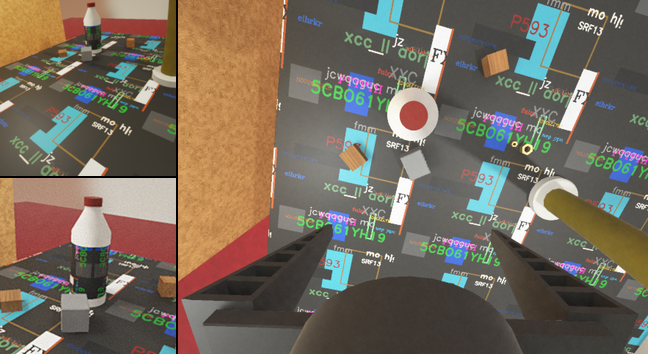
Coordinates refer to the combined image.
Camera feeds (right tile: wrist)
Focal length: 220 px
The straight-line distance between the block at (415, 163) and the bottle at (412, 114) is 0.164 meters.
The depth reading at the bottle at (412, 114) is 0.225 meters.
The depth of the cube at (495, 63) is 0.349 meters.
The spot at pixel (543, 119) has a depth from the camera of 0.405 meters.
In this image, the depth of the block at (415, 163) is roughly 0.384 meters.
